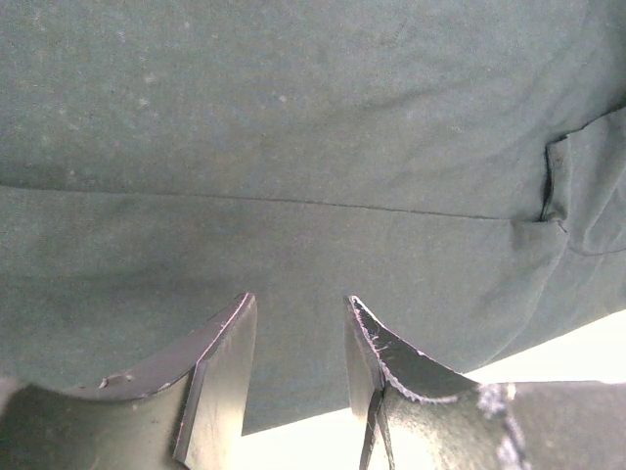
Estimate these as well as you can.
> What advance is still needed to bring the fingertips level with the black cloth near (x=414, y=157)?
It's 4.6 in.
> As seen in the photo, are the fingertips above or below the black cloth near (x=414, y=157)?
The fingertips appear below the black cloth near (x=414, y=157) in the photo.
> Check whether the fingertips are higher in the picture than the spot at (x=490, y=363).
Yes.
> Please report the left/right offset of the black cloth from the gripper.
2.7 in to the right, approximately.
